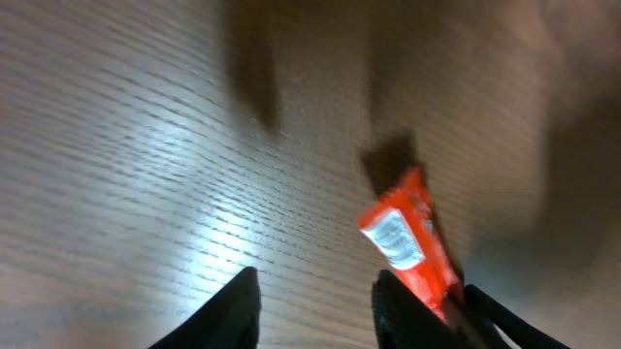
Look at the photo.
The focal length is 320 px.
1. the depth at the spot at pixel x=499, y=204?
0.164 metres
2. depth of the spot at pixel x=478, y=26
0.123 metres
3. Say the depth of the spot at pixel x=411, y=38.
0.121 metres
